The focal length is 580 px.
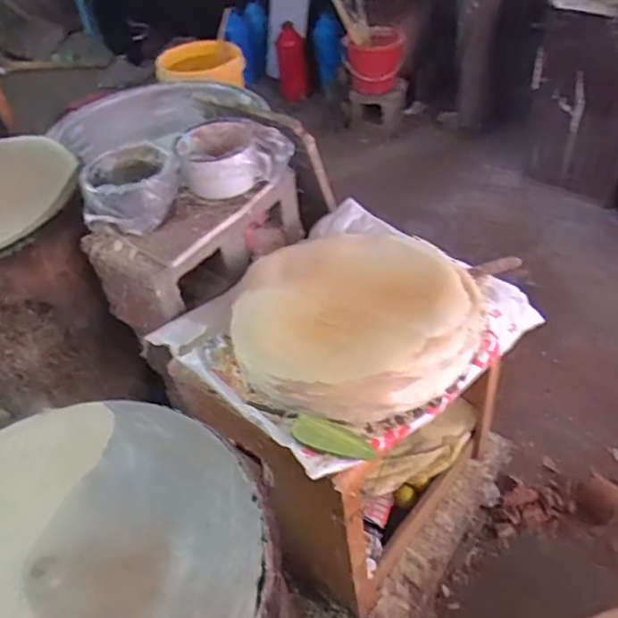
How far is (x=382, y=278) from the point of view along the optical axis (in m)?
0.946

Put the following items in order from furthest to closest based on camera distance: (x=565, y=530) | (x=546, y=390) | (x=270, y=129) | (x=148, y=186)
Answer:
1. (x=546, y=390)
2. (x=565, y=530)
3. (x=270, y=129)
4. (x=148, y=186)

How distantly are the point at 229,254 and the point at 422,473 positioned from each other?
0.603m

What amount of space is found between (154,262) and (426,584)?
0.800 m

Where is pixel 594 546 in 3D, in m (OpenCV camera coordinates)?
(0.643, 0.535, 1.308)

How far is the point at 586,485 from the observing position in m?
1.408

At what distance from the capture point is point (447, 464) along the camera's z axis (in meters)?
1.222

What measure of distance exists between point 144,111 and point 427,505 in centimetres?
134.3

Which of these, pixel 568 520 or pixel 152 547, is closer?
pixel 152 547

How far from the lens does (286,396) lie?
32.61 inches

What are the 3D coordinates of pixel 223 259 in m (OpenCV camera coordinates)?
(-0.160, -0.093, 1.087)

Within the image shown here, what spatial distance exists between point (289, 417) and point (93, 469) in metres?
0.316

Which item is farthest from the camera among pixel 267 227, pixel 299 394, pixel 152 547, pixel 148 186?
pixel 267 227

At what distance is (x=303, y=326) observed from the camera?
0.874 meters

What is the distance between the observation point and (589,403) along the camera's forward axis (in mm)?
1566

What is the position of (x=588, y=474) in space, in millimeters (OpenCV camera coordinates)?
(688, 407, 1426)

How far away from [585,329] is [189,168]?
4.309 feet

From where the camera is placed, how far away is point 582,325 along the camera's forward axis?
1.765 meters

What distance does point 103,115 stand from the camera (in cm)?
171.4

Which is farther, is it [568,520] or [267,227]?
[568,520]

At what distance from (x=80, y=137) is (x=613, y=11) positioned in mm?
1669

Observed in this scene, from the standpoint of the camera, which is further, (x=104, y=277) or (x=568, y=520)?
(x=568, y=520)

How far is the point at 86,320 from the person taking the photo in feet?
3.781
